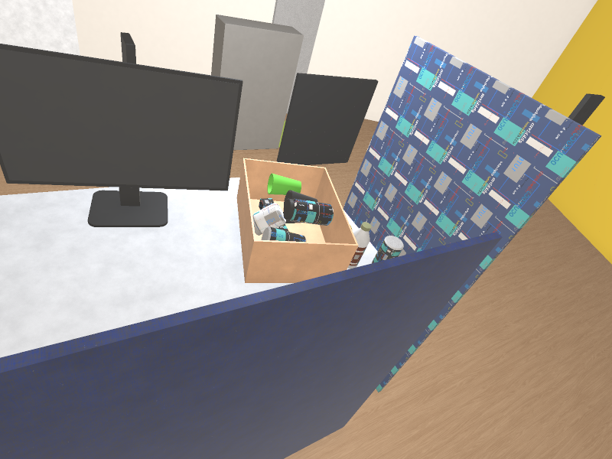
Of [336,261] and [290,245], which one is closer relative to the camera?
[290,245]

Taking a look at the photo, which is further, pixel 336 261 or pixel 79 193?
pixel 79 193

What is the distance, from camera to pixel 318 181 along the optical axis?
1.330 meters

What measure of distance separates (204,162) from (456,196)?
89.0 centimetres

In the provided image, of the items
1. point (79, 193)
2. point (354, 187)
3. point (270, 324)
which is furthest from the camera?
point (354, 187)

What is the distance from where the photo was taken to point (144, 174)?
3.461 feet

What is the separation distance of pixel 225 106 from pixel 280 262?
45.9cm

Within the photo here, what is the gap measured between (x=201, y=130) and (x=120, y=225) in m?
0.375

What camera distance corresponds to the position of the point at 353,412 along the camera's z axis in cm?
156.0

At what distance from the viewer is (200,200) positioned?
1.247m

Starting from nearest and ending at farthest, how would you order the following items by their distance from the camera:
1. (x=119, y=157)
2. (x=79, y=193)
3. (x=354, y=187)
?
(x=119, y=157) < (x=79, y=193) < (x=354, y=187)

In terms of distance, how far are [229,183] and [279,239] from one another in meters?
0.456

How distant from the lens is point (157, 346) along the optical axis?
0.511 metres

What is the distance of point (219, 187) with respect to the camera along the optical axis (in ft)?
3.812

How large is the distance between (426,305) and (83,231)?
0.994m

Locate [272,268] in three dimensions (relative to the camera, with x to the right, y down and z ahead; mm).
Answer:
(-94, 110, 1010)

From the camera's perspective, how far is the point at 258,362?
0.719 meters

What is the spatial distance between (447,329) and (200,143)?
1.999 meters

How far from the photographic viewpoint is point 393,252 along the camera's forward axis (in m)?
1.139

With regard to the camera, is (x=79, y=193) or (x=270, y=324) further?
(x=79, y=193)

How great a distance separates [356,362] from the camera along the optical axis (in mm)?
1053

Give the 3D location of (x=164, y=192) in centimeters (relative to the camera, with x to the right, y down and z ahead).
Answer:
(-48.9, -12.9, 123.3)

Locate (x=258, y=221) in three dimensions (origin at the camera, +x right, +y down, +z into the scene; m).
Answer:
(-0.145, -0.025, 1.100)
